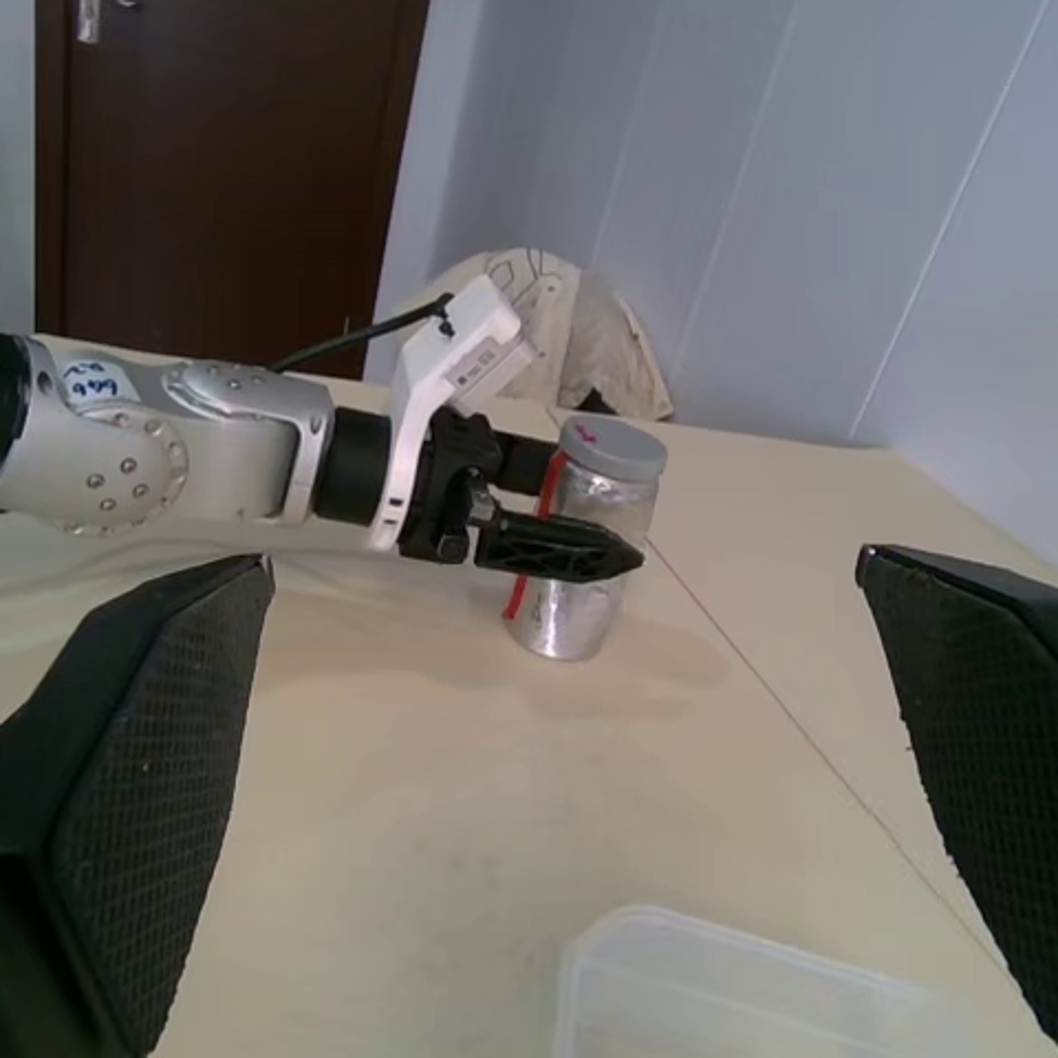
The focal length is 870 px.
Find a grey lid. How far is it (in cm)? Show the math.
Pixel: (607, 446)
Edge pixels: (563, 431), (664, 465)
Size in pixels = √((664 - 563)² + (465 - 431)²) = 107 px
Real size ≈ 4.6 cm
Depth = focal length × real size / size in pixels = 870 × 4.6 / 107 = 37.4 cm
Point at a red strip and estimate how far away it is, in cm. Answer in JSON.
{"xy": [563, 457], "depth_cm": 37.7}
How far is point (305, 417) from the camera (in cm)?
33.0
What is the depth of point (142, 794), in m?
0.07
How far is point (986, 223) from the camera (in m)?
0.79
